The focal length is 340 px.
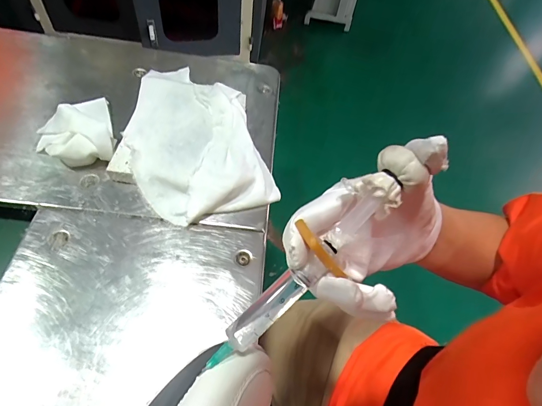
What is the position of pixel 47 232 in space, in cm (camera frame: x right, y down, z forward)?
(-22.1, 2.9, 33.1)

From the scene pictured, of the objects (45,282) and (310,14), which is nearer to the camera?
(45,282)

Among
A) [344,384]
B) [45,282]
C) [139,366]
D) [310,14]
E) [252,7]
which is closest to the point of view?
[139,366]

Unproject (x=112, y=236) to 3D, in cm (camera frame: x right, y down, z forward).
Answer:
(-15.8, 3.3, 33.6)

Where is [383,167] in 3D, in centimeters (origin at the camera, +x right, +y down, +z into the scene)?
(6.9, -2.2, 20.5)

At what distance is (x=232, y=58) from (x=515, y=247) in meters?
1.53

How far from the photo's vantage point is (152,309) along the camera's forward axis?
0.30 meters

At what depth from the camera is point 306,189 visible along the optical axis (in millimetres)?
1678

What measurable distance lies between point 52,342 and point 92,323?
0.03 meters

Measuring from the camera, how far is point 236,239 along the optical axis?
35.1 centimetres

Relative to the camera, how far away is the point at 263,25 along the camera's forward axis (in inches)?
65.89

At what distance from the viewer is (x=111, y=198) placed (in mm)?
359

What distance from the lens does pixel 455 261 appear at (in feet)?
1.03

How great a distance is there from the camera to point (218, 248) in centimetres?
34.3

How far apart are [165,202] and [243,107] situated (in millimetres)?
166

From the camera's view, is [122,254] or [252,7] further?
[252,7]

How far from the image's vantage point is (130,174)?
361 mm

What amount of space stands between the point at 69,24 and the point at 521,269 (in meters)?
1.87

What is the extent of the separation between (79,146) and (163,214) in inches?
4.68

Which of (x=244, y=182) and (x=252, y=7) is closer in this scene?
(x=244, y=182)

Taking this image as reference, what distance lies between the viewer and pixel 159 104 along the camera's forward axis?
42.1cm

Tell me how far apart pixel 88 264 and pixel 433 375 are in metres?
0.33

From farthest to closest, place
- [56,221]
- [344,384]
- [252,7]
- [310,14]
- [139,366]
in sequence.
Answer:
[310,14]
[252,7]
[344,384]
[56,221]
[139,366]
